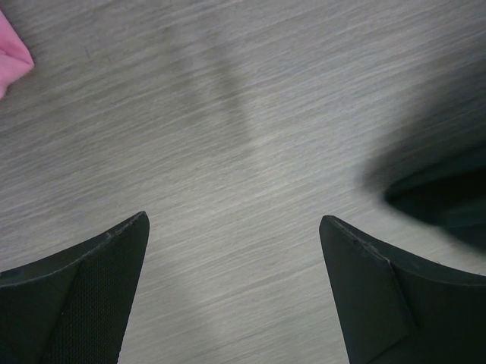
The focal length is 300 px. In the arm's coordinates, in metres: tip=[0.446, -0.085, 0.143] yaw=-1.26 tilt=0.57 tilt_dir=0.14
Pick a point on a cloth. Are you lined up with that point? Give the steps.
Cloth: at (16, 60)
Where the gripper would land: (222, 160)
Gap right in the image: about -0.148 m
Gap up in the image: about 0.082 m
Image right, in the arm's axes = (cos(yaw), sin(yaw)) = (cos(-1.26), sin(-1.26)) = (0.306, -0.952)
Image up, in the arm's axes = (-sin(yaw), cos(yaw)) = (0.952, 0.306)
Move = gap right * image right + gap up * image up = -0.148 * (0.306, -0.952) + 0.082 * (0.952, 0.306) = (0.033, 0.166) m
Target = tip + move = (0.446, -0.085) + (0.033, 0.166) = (0.479, 0.081) m
Length of the move = sqrt(0.033^2 + 0.166^2) = 0.169 m
Lined up (within 0.02 m)? 0.169 >= 0.02, so no
